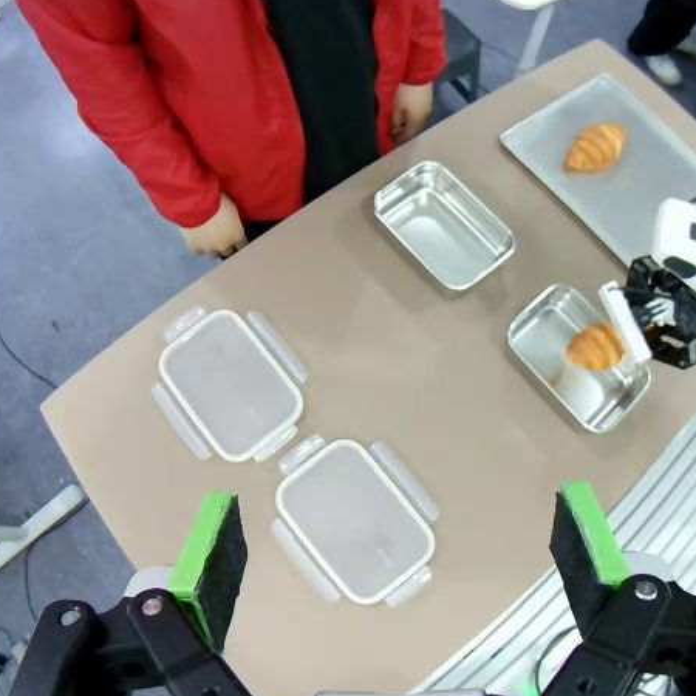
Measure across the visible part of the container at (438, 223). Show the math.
Real span ~ 18.5 cm
Edge pixels: (395, 180), (488, 273)
Span in the image = sqrt((488 - 395)**2 + (273 - 180)**2) = 132 px
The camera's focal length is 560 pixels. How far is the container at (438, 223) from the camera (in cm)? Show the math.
Depth = focal length * real span / span in the image = 560 * 18.5 / 132 = 78.5 cm
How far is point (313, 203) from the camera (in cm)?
79.3
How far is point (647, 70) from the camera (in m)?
2.17
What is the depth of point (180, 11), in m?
0.45
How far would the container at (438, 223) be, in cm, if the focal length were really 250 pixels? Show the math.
Depth = focal length * real span / span in the image = 250 * 18.5 / 132 = 35.0 cm
